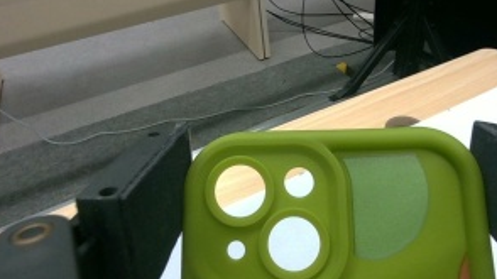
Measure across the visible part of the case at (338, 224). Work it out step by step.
Physical span ≈ 7.0 cm
Edges: (185, 224), (486, 224)
Span in pixels = 486 − 185 = 301 px
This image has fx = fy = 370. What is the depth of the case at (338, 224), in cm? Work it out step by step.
Depth = focal length × physical span ÷ span in pixels = 370 × 7.0 ÷ 301 = 8.6 cm
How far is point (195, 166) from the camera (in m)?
0.089
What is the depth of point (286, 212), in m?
0.086
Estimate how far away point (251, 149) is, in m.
0.088
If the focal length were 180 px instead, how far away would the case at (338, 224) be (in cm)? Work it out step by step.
Depth = focal length × physical span ÷ span in pixels = 180 × 7.0 ÷ 301 = 4.2 cm
